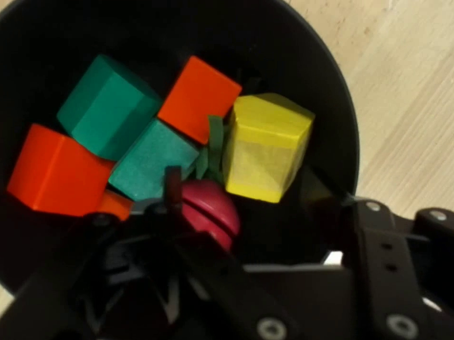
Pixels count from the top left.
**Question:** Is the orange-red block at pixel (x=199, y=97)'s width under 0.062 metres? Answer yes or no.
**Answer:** Yes

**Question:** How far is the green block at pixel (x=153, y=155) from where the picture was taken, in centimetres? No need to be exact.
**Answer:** 16 centimetres.

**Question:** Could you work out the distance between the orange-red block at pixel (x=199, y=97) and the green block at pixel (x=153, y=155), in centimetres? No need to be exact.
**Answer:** roughly 3 centimetres

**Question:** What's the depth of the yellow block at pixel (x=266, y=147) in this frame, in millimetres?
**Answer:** Looks like 150 millimetres.

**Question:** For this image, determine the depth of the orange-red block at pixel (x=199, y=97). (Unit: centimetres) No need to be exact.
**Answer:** About 16 centimetres from the camera.

